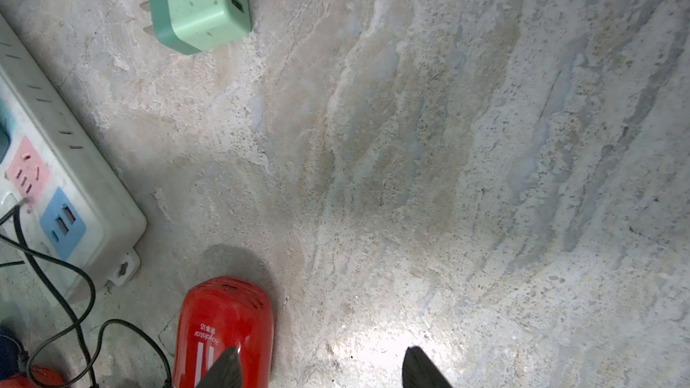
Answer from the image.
Along the gripper's forward direction, how far do the fingertips have left to the corded red shaver @ (226, 311)? (Unit: mm)
Answer:
50 mm
Tell me whether the white power strip is left or right of the end effector.
Answer:
left
Within 30 mm, is the end effector aimed at the corded red shaver @ (226, 311)? Write 1 for yes and 0 for no.
Answer:
0
I'd like the distance from the camera to the white power strip. (Unit: mm)
Answer:
181 mm
